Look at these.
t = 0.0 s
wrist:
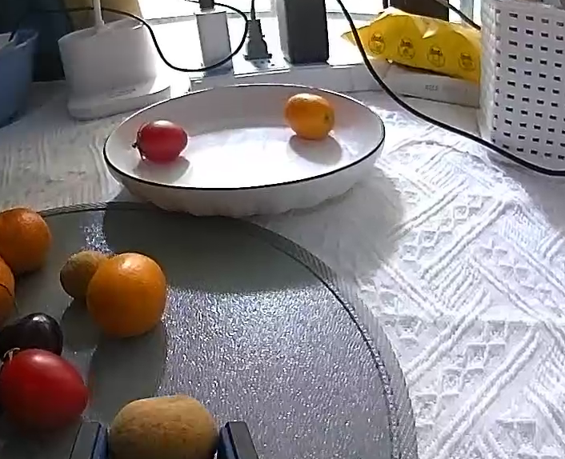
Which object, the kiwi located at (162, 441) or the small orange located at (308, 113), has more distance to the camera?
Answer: the small orange
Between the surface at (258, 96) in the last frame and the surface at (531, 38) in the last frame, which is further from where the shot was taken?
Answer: the surface at (258, 96) in the last frame
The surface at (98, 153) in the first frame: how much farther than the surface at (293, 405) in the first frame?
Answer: about 192 mm
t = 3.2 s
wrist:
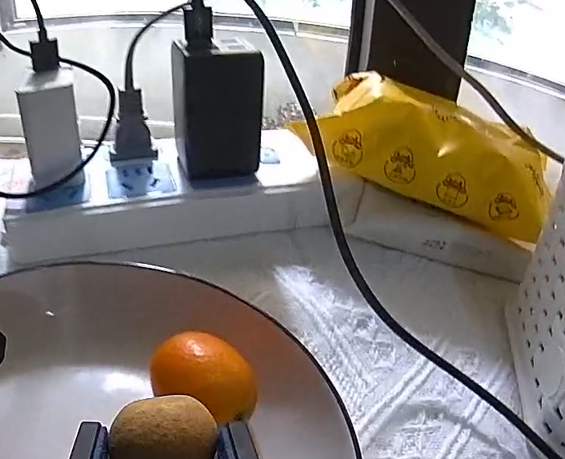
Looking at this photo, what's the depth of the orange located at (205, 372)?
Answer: about 140 mm
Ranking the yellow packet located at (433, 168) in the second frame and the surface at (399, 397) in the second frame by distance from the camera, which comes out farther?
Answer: the yellow packet located at (433, 168) in the second frame
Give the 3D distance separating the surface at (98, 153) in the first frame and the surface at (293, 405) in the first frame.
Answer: about 271 mm
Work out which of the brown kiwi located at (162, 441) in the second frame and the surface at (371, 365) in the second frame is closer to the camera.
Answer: the brown kiwi located at (162, 441) in the second frame
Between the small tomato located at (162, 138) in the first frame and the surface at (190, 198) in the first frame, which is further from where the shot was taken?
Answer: the small tomato located at (162, 138) in the first frame
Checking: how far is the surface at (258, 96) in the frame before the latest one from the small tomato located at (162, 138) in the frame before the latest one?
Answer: about 100 mm
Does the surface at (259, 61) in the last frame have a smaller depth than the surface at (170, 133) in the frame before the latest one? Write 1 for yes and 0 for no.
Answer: 1
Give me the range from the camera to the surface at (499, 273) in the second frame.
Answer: about 244 mm
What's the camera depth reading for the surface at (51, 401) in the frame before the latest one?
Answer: about 146 mm
